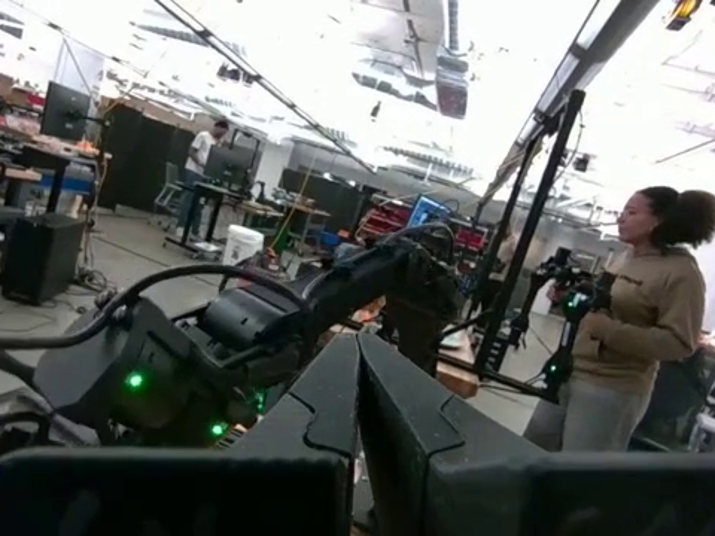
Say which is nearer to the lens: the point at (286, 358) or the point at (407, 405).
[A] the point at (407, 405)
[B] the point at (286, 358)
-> [A]
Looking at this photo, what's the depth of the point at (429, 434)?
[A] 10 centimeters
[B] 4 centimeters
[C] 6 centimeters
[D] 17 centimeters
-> [C]
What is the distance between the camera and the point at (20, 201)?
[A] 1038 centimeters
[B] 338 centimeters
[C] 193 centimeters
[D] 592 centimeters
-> [B]
